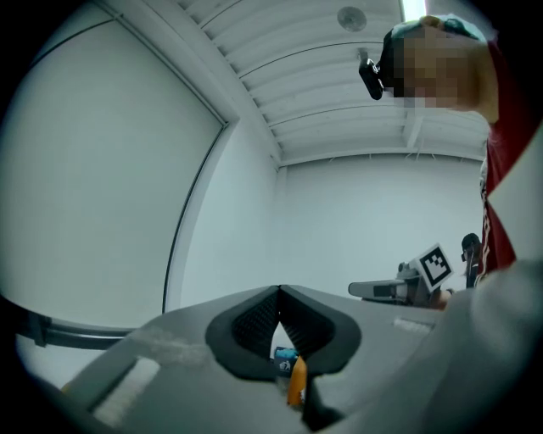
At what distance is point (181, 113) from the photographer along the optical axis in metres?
0.71

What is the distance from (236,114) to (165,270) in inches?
58.94

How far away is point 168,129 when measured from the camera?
64.8 centimetres

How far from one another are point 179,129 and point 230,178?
0.57m

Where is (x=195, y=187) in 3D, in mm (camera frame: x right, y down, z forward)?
(-577, -231, 846)

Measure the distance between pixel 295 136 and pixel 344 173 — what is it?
29.55 inches

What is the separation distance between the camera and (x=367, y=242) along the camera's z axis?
3.550ft

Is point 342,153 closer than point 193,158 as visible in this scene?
No

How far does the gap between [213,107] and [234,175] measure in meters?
0.79

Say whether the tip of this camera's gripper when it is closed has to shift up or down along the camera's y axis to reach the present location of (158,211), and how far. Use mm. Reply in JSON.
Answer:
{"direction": "up", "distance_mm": 101}

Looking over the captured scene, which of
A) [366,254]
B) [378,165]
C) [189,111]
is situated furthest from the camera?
[378,165]

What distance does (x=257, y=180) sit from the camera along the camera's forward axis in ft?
4.54

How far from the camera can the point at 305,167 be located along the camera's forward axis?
1623 millimetres

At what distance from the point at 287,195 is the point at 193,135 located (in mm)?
1193

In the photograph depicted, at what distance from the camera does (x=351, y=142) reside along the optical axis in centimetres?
130.0

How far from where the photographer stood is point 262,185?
1477 millimetres

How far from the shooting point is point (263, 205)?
146.8 cm

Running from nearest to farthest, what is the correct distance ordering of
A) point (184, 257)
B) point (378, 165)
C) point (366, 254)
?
point (184, 257) → point (366, 254) → point (378, 165)

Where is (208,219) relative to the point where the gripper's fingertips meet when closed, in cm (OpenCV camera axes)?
(-45.9, -4.6, 71.5)

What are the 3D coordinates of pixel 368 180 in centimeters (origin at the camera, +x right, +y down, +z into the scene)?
(109.0, -43.8, 124.3)

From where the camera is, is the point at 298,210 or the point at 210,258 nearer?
the point at 210,258

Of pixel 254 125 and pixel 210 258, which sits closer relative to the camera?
pixel 210 258

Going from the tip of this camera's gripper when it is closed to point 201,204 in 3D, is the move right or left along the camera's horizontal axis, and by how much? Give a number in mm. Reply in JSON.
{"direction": "left", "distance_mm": 478}

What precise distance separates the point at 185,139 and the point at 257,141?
0.85 meters

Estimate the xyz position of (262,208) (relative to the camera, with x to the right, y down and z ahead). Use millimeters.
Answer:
(-128, -125, 1455)

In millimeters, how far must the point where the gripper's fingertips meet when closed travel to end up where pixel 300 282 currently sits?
1284

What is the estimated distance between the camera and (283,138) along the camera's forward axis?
4.819ft
